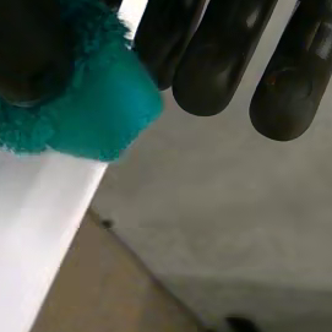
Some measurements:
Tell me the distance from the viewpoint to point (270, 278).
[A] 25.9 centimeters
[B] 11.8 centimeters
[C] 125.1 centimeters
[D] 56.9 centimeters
[C] 125.1 centimeters
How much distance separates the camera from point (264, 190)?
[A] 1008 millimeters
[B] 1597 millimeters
[A] 1008 millimeters
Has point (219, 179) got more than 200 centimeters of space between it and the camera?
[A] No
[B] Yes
[A] No
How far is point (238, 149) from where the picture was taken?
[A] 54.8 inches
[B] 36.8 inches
[B] 36.8 inches
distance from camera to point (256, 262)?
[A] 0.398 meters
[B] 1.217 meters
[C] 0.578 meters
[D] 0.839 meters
[B] 1.217 meters
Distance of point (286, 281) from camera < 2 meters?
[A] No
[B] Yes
[B] Yes
